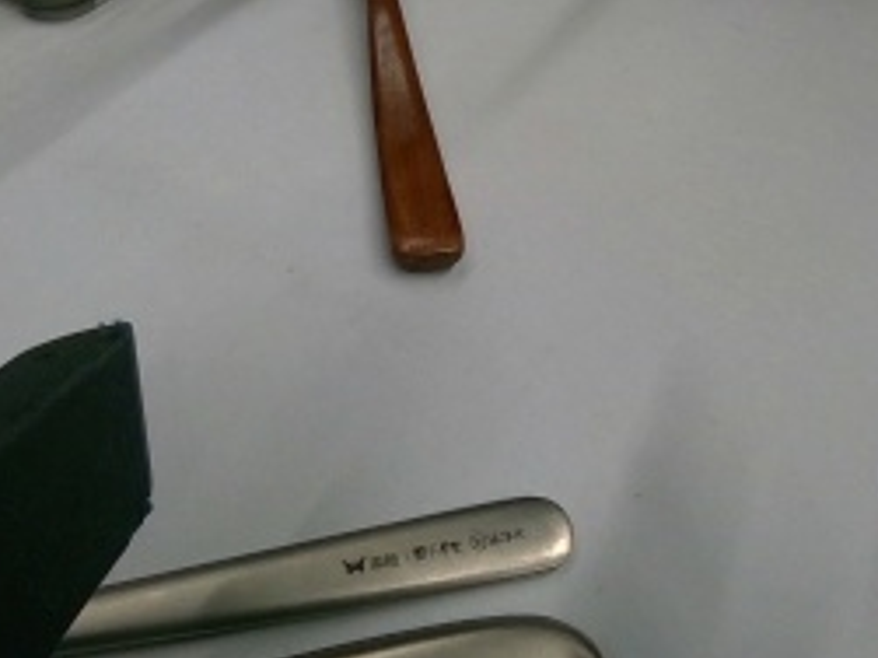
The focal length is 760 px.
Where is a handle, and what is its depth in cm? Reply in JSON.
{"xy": [494, 540], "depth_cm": 12.5}
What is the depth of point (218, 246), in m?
0.16
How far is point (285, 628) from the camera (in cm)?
11.6
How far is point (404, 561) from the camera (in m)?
0.12
